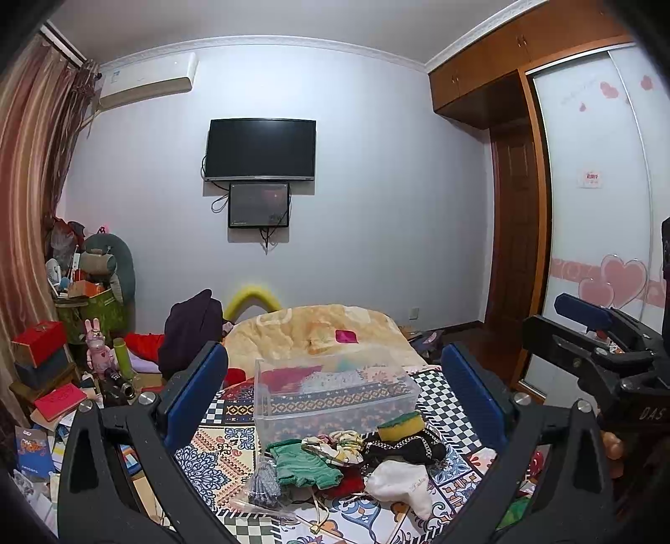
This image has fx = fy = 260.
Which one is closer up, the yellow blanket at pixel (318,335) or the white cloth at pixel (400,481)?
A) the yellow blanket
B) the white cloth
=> B
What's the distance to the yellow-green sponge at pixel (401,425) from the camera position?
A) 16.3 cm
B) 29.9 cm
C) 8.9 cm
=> B
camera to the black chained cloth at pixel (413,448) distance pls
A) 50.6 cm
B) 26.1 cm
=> B
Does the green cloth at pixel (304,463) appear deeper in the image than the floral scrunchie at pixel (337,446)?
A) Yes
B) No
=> B
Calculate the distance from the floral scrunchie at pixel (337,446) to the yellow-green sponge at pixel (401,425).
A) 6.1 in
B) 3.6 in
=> B
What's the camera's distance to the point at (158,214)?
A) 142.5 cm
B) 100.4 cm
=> A
